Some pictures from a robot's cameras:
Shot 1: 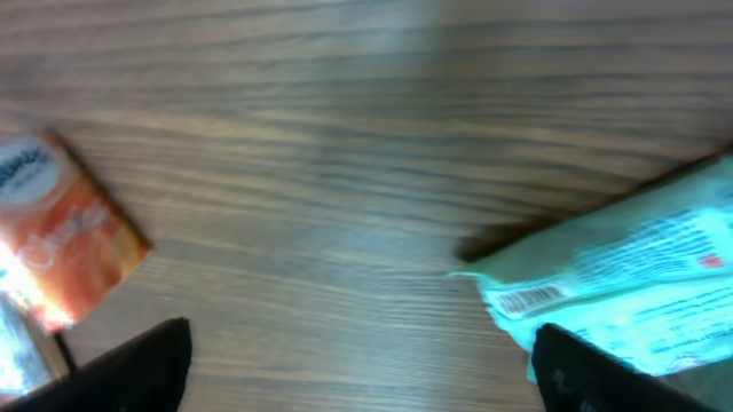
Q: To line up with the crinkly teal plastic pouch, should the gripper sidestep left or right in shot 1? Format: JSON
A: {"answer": "right"}
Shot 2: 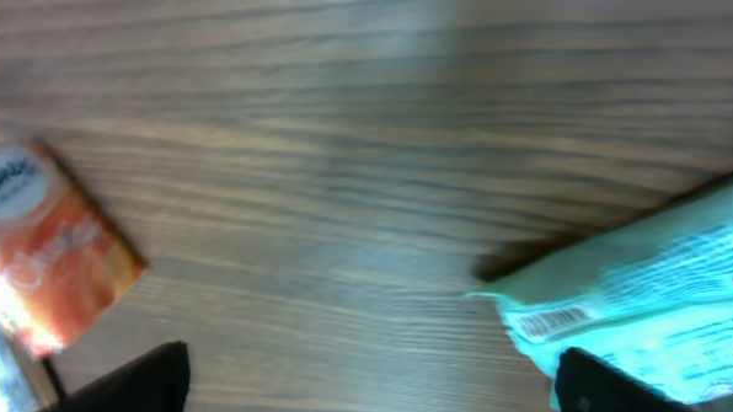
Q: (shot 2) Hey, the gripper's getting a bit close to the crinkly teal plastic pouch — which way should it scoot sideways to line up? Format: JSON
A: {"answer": "right"}
